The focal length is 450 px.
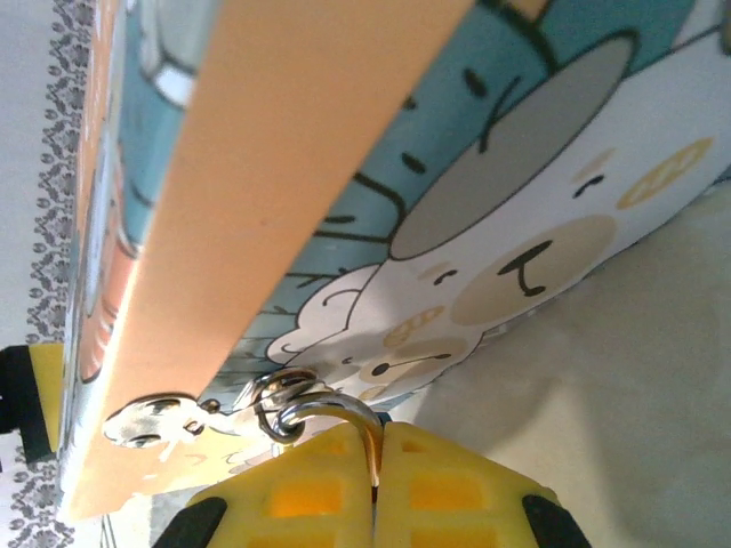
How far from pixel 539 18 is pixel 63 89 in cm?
74.9

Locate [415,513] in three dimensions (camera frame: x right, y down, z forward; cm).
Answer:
(0.7, 3.2, 6.0)

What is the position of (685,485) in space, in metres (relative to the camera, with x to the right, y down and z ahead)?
(0.047, 0.030, 0.065)

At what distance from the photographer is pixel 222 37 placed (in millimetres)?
30

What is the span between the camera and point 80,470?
0.095m

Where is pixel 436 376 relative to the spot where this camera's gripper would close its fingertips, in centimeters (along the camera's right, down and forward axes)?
(1.6, -1.2, 1.5)

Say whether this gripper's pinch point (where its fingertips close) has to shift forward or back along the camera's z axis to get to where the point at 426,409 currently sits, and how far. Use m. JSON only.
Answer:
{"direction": "forward", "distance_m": 0.018}

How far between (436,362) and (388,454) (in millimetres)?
28

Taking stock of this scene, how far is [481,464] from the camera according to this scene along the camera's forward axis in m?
0.073

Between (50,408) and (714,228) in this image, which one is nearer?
(714,228)

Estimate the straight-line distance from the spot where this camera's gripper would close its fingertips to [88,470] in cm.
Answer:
6.1

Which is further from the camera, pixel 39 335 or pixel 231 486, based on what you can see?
pixel 39 335

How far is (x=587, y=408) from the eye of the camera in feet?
0.256

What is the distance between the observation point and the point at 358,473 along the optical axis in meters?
0.070

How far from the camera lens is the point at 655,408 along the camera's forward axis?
69mm

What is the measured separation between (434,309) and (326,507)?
0.036 m

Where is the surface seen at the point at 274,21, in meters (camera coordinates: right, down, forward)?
(-0.006, -0.018, 0.031)

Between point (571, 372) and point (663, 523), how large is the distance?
0.026 meters

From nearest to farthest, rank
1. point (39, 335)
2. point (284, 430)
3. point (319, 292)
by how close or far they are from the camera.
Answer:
point (319, 292)
point (284, 430)
point (39, 335)

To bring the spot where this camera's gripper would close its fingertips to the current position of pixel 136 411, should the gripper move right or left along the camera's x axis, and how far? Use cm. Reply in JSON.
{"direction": "left", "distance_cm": 3.9}

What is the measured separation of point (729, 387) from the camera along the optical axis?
6.2 centimetres

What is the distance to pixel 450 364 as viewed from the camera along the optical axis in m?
0.103

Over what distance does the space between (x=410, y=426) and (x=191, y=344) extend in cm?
4.6

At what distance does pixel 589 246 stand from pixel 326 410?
53 millimetres

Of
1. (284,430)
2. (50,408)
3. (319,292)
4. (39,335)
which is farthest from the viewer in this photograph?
(39,335)

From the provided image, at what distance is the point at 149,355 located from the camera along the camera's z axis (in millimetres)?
62

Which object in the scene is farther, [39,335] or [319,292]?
[39,335]
